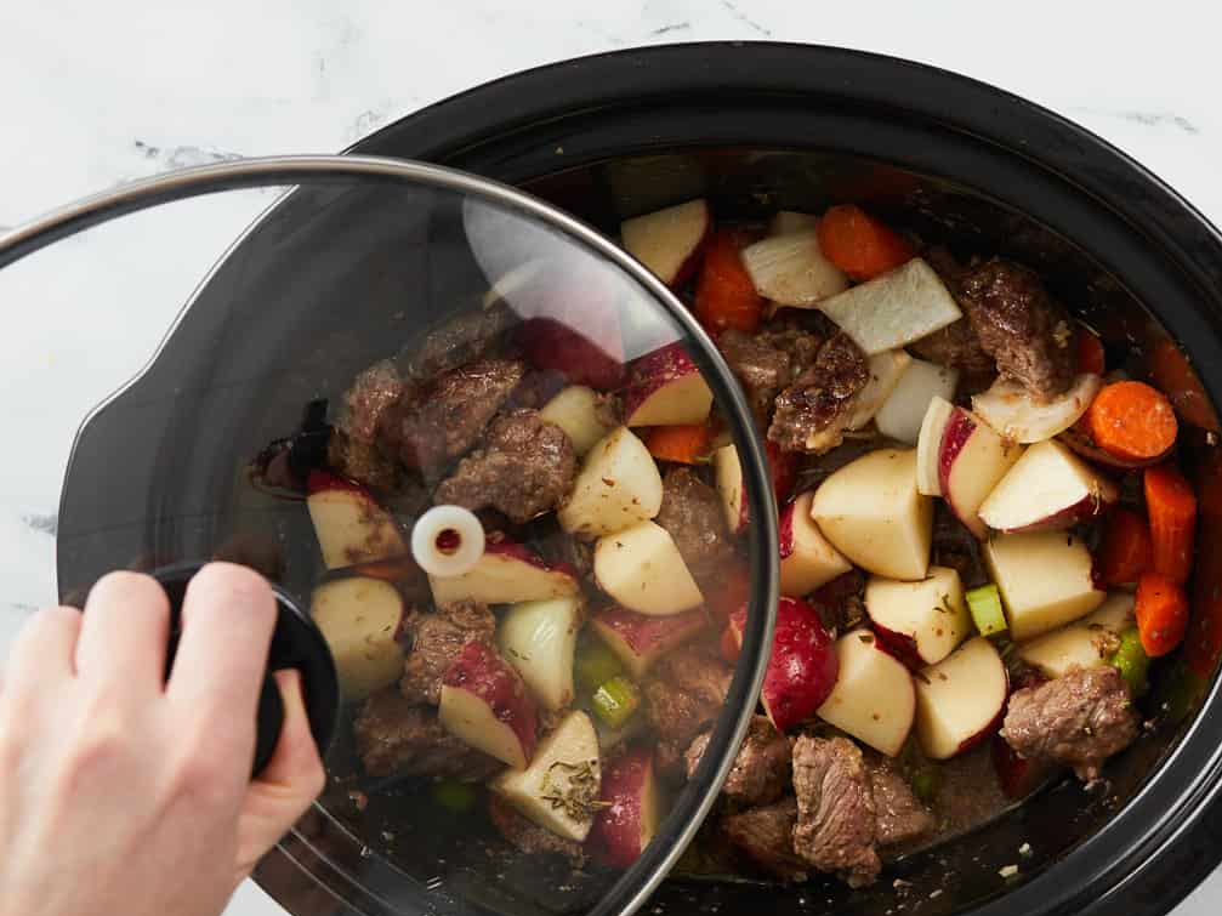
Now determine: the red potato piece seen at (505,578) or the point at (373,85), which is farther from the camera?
The point at (373,85).

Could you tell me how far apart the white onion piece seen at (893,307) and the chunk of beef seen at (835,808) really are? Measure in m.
0.161 meters.

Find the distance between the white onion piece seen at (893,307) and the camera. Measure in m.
0.668 meters.

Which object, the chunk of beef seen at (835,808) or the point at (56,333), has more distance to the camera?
The chunk of beef seen at (835,808).

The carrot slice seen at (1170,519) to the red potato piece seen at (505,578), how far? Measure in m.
0.239 meters.

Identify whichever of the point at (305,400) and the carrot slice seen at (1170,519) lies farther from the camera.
The carrot slice seen at (1170,519).

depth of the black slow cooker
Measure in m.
0.653 meters.

